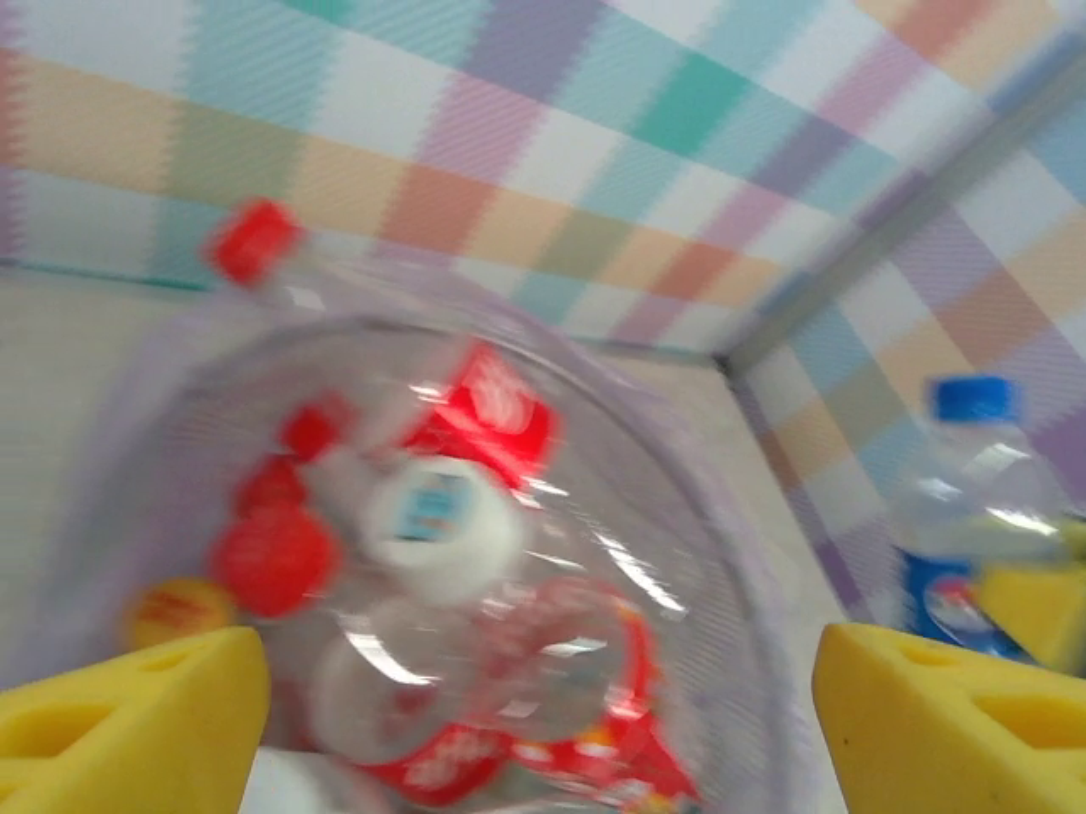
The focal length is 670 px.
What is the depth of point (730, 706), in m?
0.276
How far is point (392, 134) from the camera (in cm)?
52.6
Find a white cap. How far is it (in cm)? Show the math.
Location: (447, 529)
Opposite edges: (394, 575), (496, 481)
Apparent span = √((496 − 394)² + (575 − 481)²) = 139 px
Actual span ≈ 3.1 cm
Distance = focal length × actual span / apparent span = 670 × 3.1 / 139 = 14.9 cm
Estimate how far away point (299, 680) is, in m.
0.185
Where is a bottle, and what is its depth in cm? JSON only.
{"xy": [978, 501], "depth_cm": 26.1}
